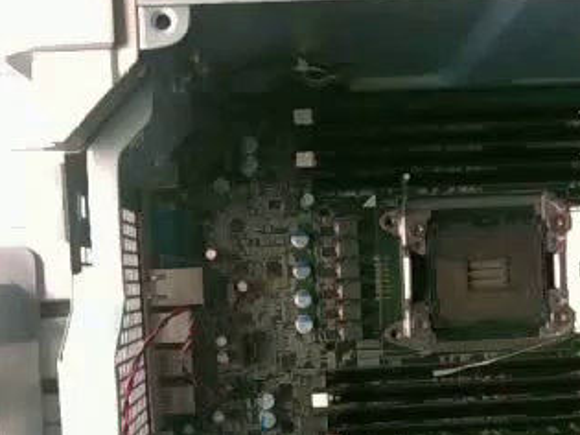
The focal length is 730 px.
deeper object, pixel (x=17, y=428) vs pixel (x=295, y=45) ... Pixel (x=17, y=428)
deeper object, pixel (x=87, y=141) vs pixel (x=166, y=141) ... Pixel (x=166, y=141)
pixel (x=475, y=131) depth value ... 36.2 cm
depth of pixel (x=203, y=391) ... 34.9 cm
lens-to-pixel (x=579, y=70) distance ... 34.4 cm
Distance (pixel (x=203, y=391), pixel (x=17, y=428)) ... 10.4 cm
